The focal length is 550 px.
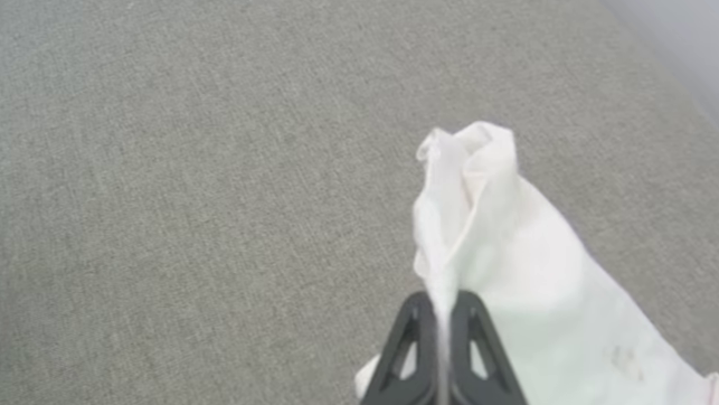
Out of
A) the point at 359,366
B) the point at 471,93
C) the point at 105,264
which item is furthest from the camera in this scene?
the point at 471,93

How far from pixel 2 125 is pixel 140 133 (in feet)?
0.254

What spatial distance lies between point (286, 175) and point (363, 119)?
53 mm

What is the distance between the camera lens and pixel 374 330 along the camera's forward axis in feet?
0.754

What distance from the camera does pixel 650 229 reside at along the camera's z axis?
0.256 meters

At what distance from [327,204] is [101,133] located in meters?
0.127

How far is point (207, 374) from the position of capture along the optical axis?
8.90 inches

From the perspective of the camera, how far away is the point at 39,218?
0.919ft

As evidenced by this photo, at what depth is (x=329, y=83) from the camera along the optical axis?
0.316m

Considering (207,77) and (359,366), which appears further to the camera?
(207,77)

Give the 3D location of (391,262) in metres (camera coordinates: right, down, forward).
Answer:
(0.015, 0.027, 0.248)

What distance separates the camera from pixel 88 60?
0.338 meters

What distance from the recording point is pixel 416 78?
12.52 inches

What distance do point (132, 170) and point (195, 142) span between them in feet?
0.107

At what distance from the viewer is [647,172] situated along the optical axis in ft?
0.915

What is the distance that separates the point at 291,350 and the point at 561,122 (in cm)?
19.1

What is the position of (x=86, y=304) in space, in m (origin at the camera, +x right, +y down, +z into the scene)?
(-0.118, 0.045, 0.251)

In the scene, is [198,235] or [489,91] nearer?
[198,235]

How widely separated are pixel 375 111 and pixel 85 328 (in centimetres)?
17.3

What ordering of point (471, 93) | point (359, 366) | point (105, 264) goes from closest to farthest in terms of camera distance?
point (359, 366) → point (105, 264) → point (471, 93)

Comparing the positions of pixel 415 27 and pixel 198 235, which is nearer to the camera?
pixel 198 235

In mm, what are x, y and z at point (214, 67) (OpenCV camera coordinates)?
(-78, -73, 327)

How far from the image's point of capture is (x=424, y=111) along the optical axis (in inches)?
11.93
